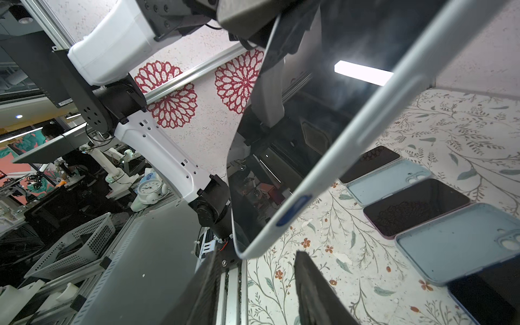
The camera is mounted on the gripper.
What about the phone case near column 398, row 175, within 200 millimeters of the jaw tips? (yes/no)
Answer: No.
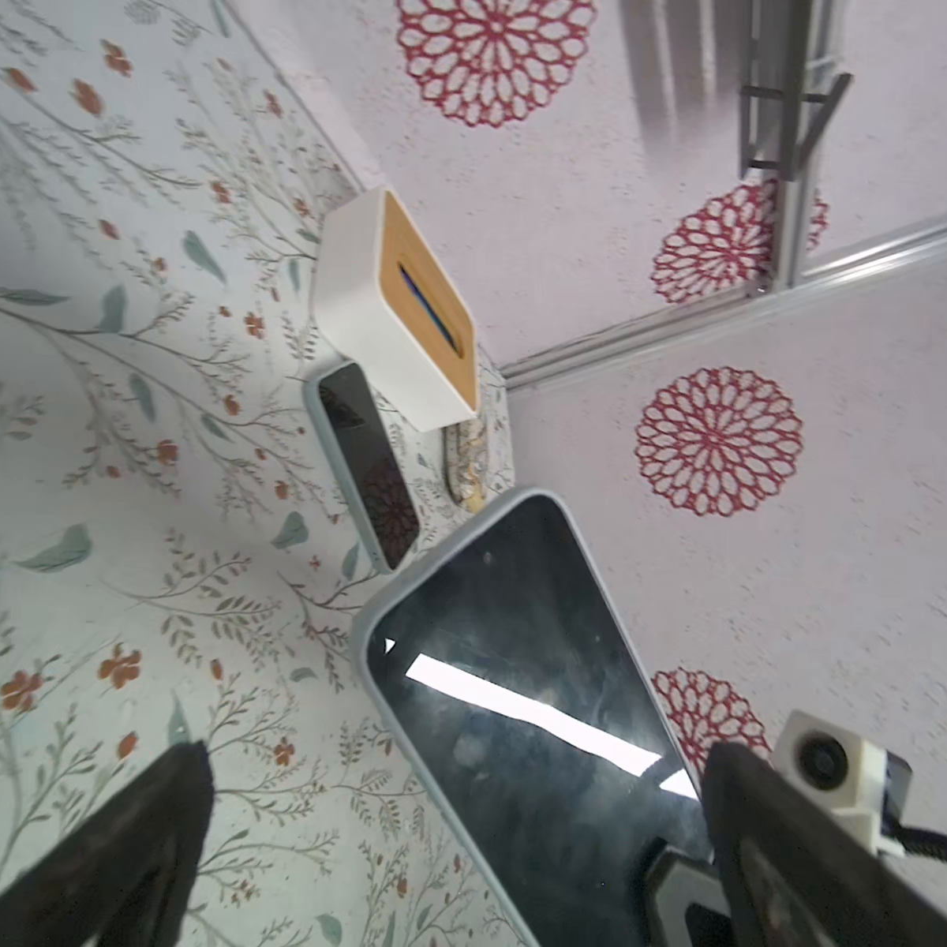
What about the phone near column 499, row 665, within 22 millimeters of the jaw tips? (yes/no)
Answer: No.
